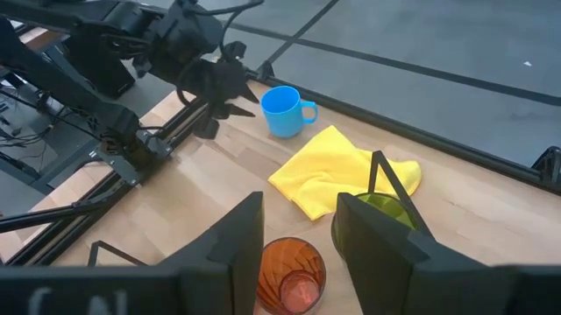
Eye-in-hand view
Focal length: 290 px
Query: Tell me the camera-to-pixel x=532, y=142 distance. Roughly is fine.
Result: Around 151 centimeters
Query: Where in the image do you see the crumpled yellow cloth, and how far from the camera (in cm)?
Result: x=337, y=171, 56 centimeters
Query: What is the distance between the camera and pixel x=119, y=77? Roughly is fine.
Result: Around 273 centimeters
